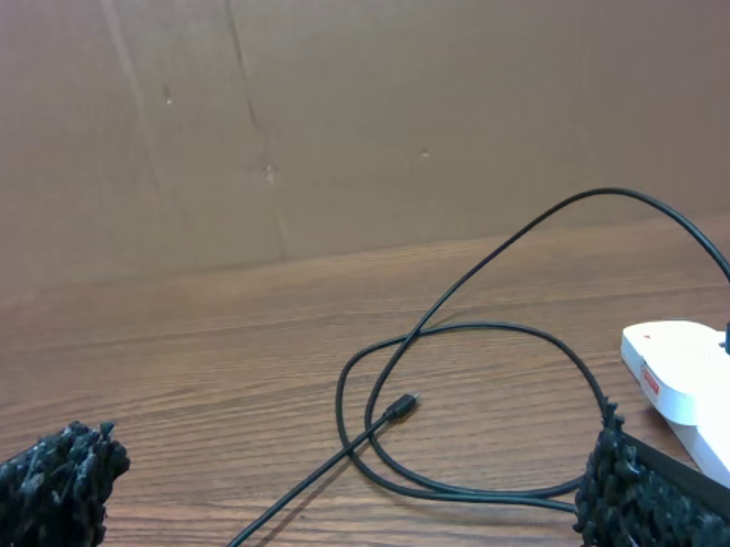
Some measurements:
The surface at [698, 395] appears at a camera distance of 0.27 m.
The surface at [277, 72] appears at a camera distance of 0.56 m.
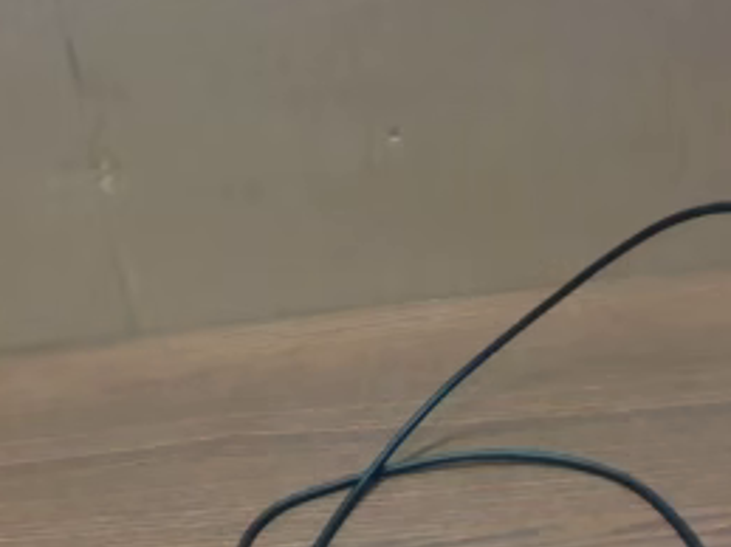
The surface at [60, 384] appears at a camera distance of 0.58 m.
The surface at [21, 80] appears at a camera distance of 0.58 m.
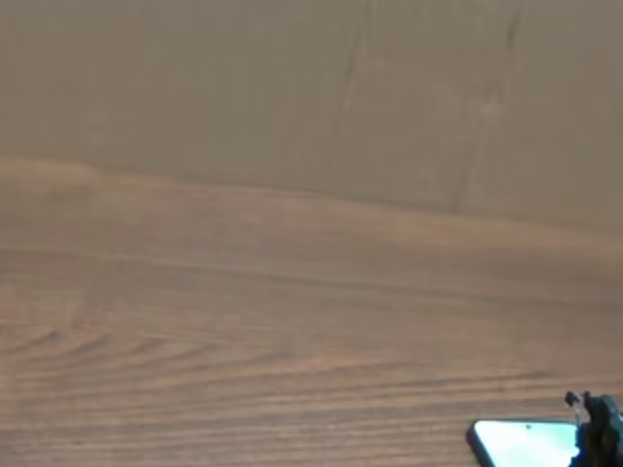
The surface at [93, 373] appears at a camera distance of 0.36 m.
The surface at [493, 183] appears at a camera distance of 0.69 m.
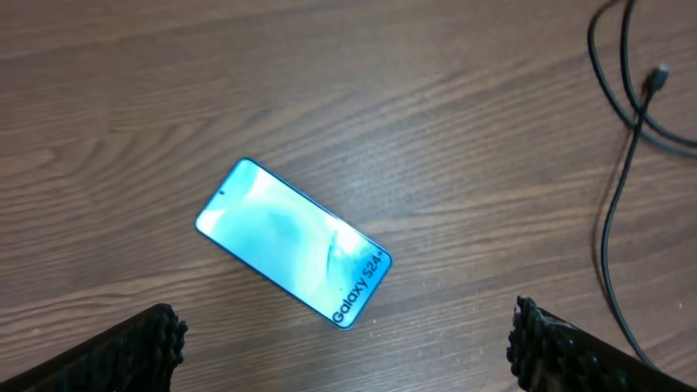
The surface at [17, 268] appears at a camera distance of 0.29 m.
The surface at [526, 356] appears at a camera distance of 0.09 m.
